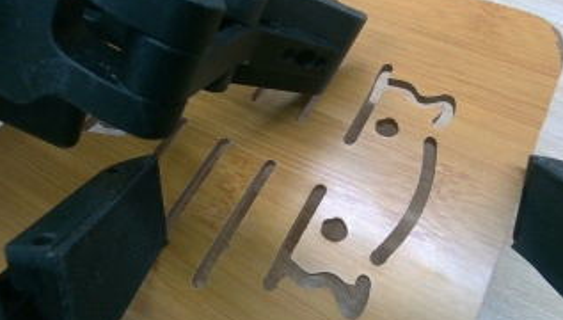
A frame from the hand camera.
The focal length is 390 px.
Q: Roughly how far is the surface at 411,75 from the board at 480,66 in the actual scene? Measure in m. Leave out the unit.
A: 0.017
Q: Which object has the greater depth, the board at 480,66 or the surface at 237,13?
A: board at 480,66
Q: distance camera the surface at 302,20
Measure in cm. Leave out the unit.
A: 8.3
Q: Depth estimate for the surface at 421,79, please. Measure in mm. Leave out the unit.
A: 95
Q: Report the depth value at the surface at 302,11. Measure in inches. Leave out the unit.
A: 3.2
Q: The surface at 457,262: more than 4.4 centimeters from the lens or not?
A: Yes.
